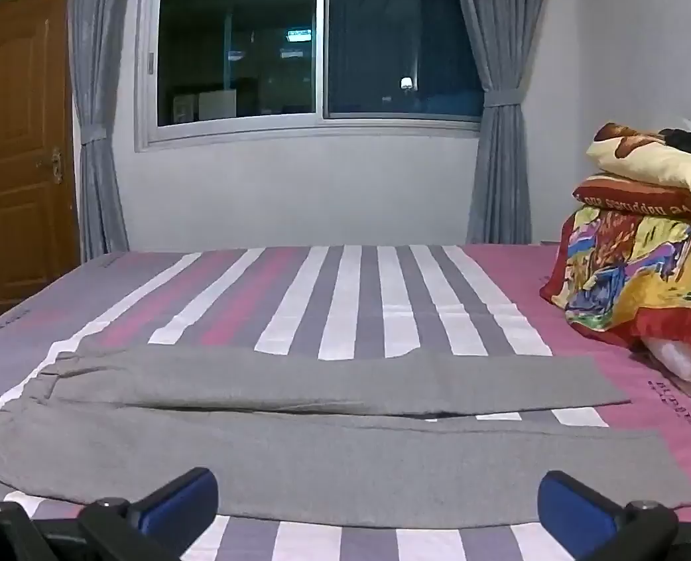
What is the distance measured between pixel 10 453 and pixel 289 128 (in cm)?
190.5

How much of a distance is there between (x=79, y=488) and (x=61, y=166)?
2125mm

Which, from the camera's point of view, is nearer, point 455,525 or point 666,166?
point 455,525

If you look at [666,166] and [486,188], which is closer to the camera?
[666,166]

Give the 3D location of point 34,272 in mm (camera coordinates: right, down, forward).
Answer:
(-1586, -103, 2174)

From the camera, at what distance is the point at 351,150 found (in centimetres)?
214.9

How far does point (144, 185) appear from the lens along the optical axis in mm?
2139

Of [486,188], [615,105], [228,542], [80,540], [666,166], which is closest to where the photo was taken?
[80,540]

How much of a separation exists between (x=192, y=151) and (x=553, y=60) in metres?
1.722

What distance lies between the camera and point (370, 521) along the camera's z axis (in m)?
0.385

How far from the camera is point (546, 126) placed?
212.2 centimetres

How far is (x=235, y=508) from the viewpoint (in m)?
0.402

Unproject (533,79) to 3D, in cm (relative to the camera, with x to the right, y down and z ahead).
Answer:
(85.6, -97.6, 208.0)

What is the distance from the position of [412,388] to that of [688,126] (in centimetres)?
130.7

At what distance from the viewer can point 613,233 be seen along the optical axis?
2.821ft

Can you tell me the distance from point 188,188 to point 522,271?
60.78 inches

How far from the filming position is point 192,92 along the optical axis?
7.018 ft

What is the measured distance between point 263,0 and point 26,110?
1256mm

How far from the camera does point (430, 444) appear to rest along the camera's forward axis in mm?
495

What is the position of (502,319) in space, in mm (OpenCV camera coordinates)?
(287, 67, 876)

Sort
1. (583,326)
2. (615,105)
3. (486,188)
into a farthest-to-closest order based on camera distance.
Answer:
1. (486,188)
2. (615,105)
3. (583,326)

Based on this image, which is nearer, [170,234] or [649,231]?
[649,231]

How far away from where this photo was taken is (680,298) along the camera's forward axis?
60.0 cm
